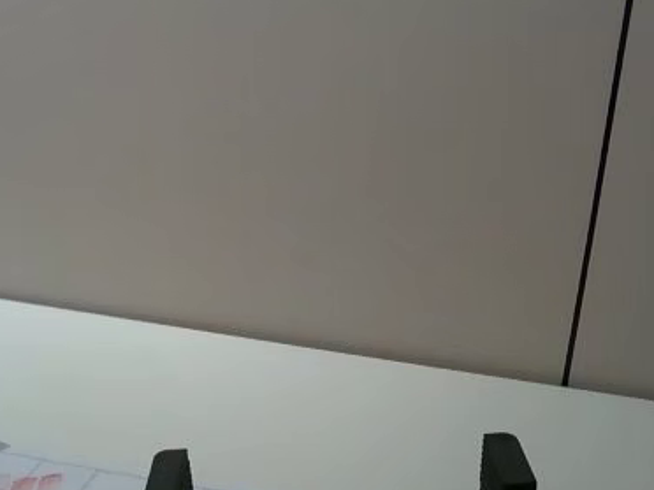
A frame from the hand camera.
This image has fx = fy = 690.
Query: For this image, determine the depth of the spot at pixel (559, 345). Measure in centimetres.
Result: 52.5
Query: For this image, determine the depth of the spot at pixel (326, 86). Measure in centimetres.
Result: 50.6
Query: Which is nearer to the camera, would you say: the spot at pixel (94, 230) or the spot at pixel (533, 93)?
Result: spot at pixel (533, 93)
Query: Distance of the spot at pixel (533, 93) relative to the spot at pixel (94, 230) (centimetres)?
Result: 37.3
